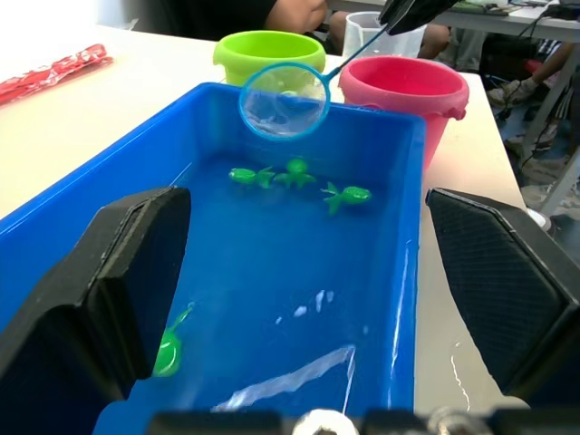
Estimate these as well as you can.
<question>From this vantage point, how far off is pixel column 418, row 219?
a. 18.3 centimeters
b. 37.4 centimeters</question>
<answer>a. 18.3 centimeters</answer>
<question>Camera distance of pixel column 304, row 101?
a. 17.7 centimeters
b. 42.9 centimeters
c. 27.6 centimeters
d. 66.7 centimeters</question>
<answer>c. 27.6 centimeters</answer>
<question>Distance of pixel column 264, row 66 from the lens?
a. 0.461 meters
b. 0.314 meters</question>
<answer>b. 0.314 meters</answer>
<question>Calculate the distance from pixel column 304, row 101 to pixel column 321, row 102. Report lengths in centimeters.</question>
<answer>1.3 centimeters.</answer>
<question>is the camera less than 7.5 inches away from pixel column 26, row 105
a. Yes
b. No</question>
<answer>b. No</answer>
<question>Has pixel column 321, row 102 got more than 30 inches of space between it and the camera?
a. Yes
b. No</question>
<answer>b. No</answer>
